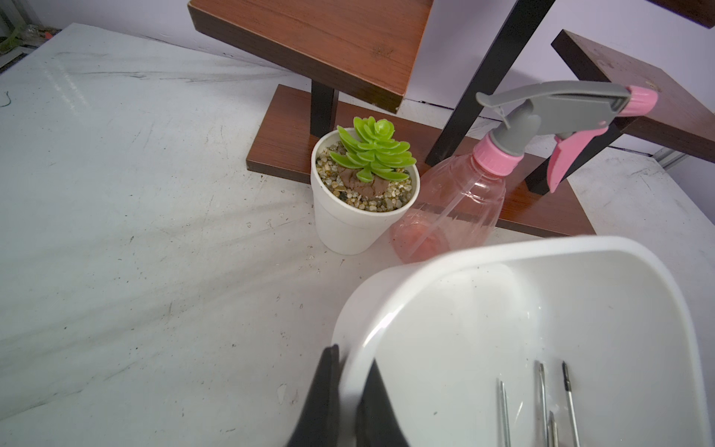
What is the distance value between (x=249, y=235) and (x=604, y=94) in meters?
0.279

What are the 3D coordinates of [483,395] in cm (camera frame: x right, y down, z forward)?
(8.0, 10.1, 15.3)

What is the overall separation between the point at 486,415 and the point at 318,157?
0.204 m

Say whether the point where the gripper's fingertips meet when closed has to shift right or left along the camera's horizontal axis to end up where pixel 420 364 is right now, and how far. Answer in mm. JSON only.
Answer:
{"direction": "right", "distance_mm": 39}

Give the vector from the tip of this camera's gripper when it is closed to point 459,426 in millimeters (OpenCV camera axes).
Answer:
(62, 62, 50)

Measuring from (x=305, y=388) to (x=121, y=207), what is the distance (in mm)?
224

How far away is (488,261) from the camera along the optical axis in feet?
0.282

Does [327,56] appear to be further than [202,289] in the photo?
No

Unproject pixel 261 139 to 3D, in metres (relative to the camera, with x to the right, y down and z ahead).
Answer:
(-0.107, -0.089, 0.294)

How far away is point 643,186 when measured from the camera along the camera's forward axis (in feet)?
1.609

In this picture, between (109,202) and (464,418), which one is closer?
(464,418)

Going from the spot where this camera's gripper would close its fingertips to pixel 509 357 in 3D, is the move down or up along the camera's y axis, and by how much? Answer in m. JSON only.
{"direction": "down", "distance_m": 0.032}

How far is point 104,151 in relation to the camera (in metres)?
0.258

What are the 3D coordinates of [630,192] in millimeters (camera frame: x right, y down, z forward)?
(520, -50, 467)

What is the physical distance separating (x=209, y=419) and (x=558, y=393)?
229 millimetres

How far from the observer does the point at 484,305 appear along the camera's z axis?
159mm

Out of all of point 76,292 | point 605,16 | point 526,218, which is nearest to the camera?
point 76,292

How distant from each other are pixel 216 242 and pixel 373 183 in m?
0.153

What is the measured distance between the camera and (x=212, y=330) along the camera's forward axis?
0.195 meters

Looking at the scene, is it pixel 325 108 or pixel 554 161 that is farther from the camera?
pixel 325 108

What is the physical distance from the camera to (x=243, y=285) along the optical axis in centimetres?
21.9

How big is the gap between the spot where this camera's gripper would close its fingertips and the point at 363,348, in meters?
0.025

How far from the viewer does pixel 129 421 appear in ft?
0.521

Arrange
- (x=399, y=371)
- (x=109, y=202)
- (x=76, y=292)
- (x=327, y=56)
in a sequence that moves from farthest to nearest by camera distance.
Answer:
1. (x=109, y=202)
2. (x=76, y=292)
3. (x=327, y=56)
4. (x=399, y=371)

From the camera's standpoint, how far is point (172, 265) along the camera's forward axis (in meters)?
0.214

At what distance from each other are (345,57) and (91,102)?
320 mm

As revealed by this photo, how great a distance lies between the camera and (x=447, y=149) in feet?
1.067
